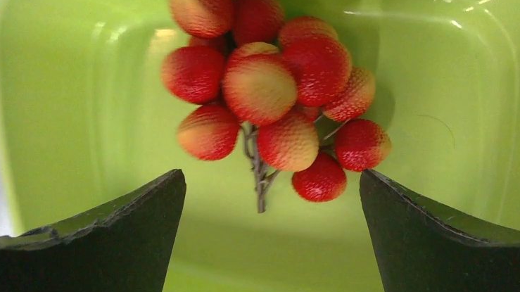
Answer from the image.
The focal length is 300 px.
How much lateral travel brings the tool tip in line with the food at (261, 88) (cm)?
Left 0.5 centimeters
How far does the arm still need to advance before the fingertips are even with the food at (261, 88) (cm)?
Roughly 2.5 centimeters
